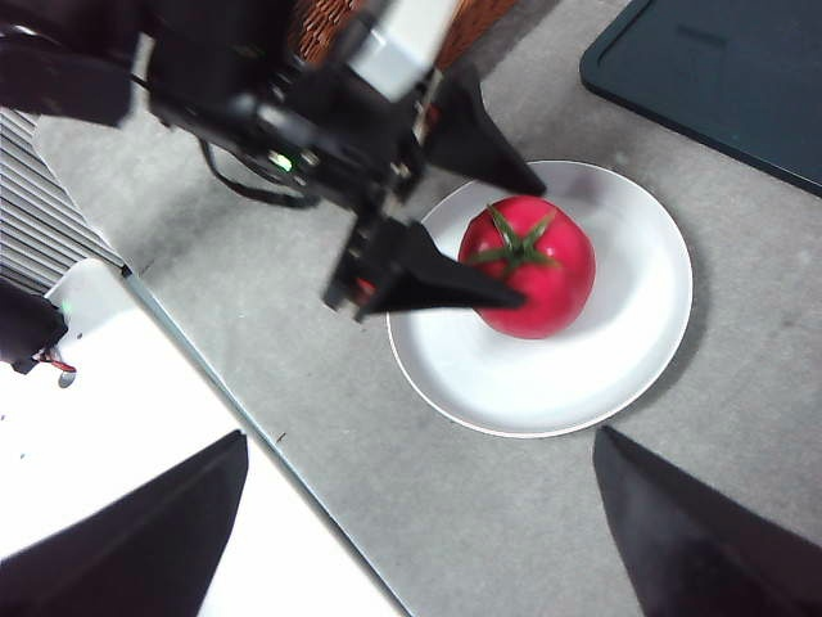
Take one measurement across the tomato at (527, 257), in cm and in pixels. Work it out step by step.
Actual span ≈ 7.8 cm
Opposite edges: (506, 198), (554, 333)
Span in the image = √((554 - 506)² + (333 - 198)²) = 143 px
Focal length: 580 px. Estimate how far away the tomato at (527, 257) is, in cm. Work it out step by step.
Depth = focal length × actual span / span in the image = 580 × 7.8 / 143 = 31.6 cm
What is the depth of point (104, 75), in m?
0.230
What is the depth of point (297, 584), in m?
0.352
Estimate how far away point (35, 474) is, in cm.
46.1
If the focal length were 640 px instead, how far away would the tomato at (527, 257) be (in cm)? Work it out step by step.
Depth = focal length × actual span / span in the image = 640 × 7.8 / 143 = 34.9 cm
